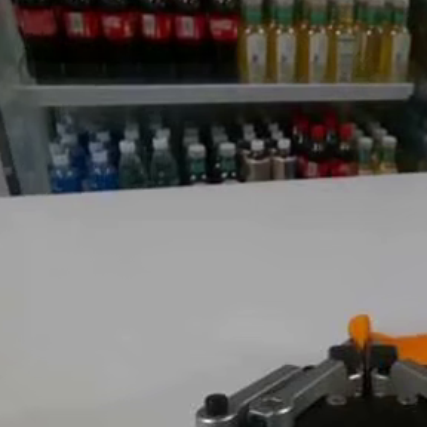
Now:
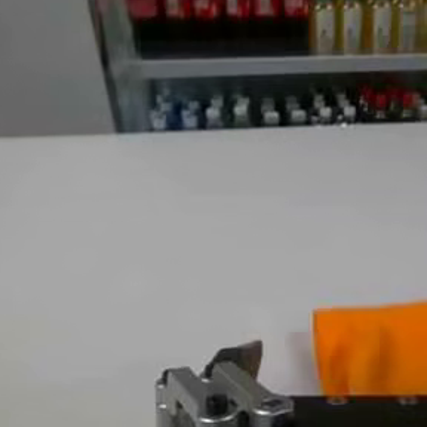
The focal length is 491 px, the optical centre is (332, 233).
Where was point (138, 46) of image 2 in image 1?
[32, 69]
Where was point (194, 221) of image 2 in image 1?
[124, 347]
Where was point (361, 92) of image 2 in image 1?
[294, 123]
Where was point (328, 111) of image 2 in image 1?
[260, 144]
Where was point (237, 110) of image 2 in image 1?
[156, 143]
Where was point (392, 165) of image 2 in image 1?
[381, 236]
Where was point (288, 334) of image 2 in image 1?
out of view
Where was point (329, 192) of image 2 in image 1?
[312, 282]
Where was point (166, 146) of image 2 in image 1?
[74, 214]
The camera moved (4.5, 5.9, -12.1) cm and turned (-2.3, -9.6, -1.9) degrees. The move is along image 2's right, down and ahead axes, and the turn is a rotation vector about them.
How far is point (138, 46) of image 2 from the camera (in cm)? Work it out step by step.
In image 1: (32, 69)
Lens distortion: small
With the camera's turn undone = (32, 69) rotated by (2.3, 9.6, 1.9) degrees = (137, 53)
Parallax in y = 53 - 46 = 7 px, too small to triangulate
Depth by eye ≈ 119.2 cm
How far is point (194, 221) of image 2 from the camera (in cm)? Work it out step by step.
In image 1: (124, 347)
Lens distortion: small
With the camera's turn undone = (124, 347) rotated by (2.3, 9.6, 1.9) degrees = (214, 316)
Parallax in y = 316 - 221 = 95 px
Pixels from centre = 316 - 233 = 83 px
Depth = (focal length · move down - pixels from centre · move ahead) / parallax = (491 · 5.9 - 83 · (-12.1)) / 95 = (2896.9 - (-1004.3)) / 95 = 3901.2 / 95 = 41.1 cm
